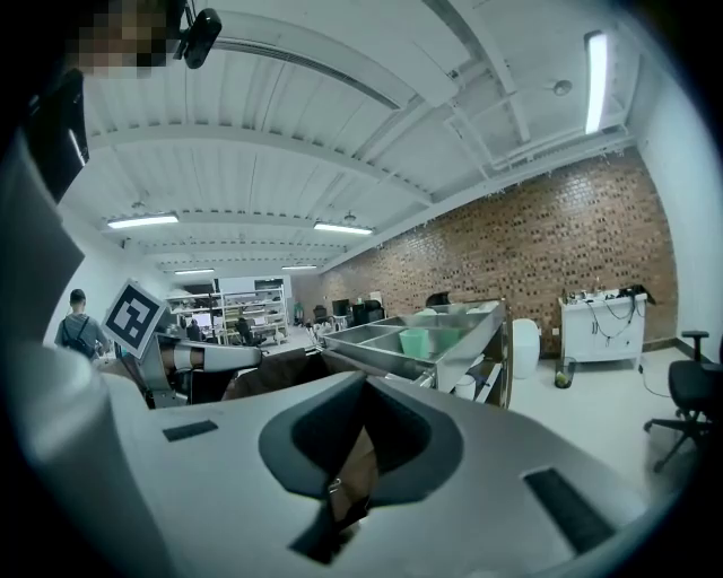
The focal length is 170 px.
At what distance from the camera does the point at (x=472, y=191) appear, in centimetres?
About 209.0 centimetres
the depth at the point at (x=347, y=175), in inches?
About 81.4 inches
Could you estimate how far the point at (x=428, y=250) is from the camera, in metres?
About 2.903 metres
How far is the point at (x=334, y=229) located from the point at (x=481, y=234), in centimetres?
About 234.5 centimetres
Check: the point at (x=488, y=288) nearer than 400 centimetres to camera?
Yes
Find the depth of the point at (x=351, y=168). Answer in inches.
About 69.2 inches
